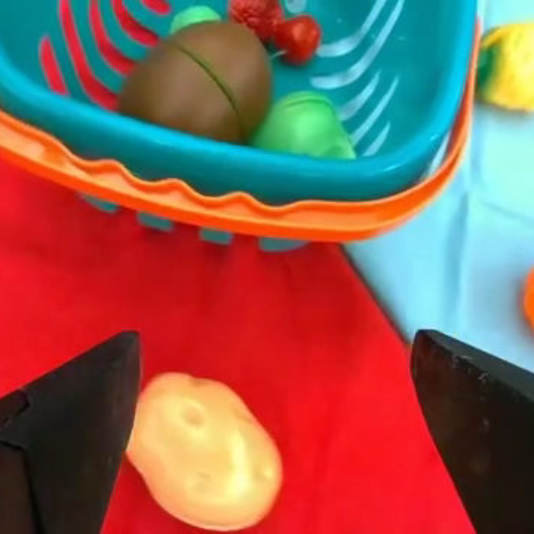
Suppose the picture is mirrored left-to-right. Is the small red fruit at pixel 297,37 then to the left or right of the brown egg-shaped toy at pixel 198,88? Answer: left
A curtain drawn sideways across the camera's view hides the small red fruit at pixel 297,37 sooner than the brown egg-shaped toy. Was it drawn from the left or right? Answer: right
